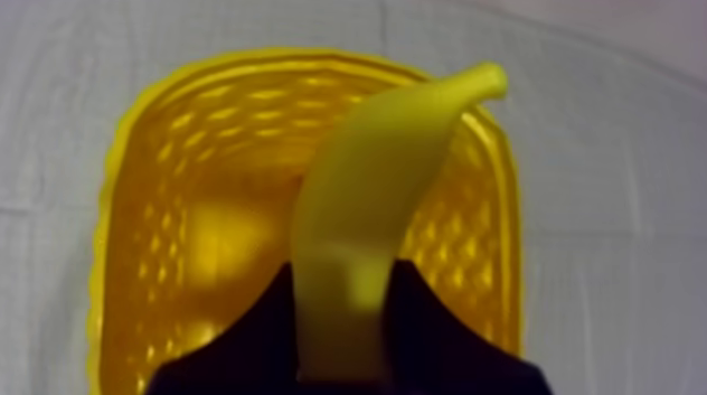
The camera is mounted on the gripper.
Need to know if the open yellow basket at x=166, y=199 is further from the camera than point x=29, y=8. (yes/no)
No.
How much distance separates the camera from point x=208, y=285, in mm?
243
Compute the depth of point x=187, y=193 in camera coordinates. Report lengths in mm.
230
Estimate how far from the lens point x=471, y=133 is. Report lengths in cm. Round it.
21
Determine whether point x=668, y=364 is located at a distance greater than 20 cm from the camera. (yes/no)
Yes.
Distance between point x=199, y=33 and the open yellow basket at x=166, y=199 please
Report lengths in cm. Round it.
15
